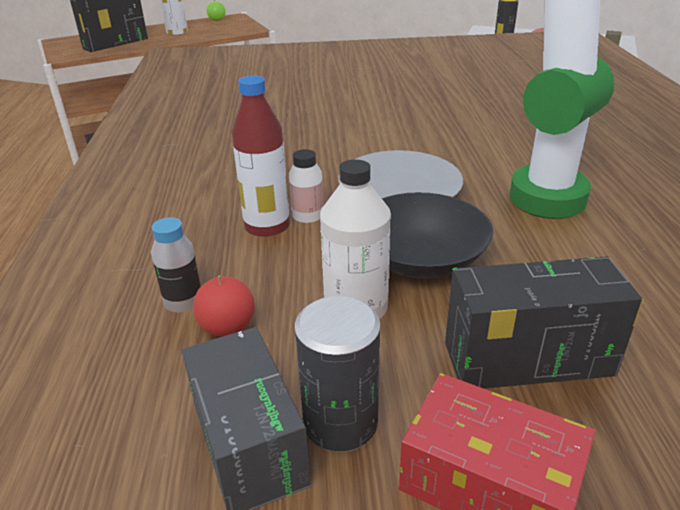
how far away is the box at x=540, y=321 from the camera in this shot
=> approximately 52.1 cm
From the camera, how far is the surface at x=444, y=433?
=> approximately 44.9 cm
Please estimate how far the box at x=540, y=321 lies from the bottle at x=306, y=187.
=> approximately 36.8 cm
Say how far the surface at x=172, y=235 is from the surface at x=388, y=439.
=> approximately 29.6 cm
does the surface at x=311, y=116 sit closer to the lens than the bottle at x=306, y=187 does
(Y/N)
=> N
